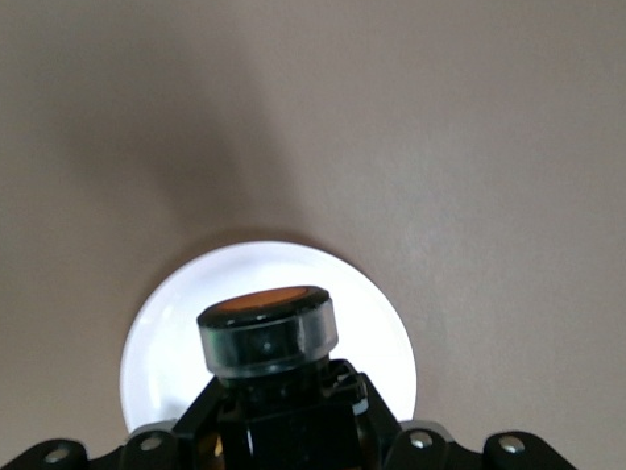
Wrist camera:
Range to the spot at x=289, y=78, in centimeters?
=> Approximately 31.4 centimeters.
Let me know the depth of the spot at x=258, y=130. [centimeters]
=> Approximately 31.8 centimeters.
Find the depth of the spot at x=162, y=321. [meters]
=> 0.323 meters from the camera.
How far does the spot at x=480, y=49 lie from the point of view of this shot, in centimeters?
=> The depth is 31.0 centimeters.
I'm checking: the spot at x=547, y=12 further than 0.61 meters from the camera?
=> nope
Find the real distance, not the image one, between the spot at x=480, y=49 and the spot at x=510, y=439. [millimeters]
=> 267 millimeters or so.
